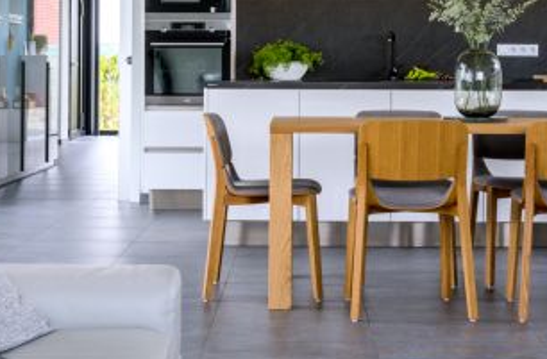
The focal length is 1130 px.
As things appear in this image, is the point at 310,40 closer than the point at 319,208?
No

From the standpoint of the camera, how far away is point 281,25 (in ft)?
28.1

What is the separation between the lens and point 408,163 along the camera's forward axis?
14.8ft

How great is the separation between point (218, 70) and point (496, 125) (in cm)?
375

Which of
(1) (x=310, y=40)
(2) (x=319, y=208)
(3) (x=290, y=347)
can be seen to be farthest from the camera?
(1) (x=310, y=40)

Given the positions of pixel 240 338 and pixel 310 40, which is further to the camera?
pixel 310 40

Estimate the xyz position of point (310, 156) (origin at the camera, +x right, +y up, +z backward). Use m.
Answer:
(0.20, 0.13, -6.24)

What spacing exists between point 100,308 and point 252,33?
20.1 feet

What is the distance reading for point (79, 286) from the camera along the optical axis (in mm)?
2638

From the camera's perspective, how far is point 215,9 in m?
8.23

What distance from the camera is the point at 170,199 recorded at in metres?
8.16

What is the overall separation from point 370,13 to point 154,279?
6166 millimetres

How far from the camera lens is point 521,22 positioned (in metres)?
8.54

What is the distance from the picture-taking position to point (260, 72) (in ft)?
27.2

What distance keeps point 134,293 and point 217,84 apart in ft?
13.1

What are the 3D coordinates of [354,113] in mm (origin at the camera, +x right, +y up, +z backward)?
(480, 393, -6670)

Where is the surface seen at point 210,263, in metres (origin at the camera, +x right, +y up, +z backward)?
(-0.27, -0.36, -4.88)

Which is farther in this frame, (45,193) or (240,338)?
(45,193)

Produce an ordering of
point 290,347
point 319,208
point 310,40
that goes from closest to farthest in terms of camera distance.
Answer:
point 290,347 < point 319,208 < point 310,40

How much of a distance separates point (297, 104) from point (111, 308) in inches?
159

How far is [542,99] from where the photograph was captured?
6578 mm

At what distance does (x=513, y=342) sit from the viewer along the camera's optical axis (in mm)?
4162

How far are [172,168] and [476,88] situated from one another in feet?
11.5
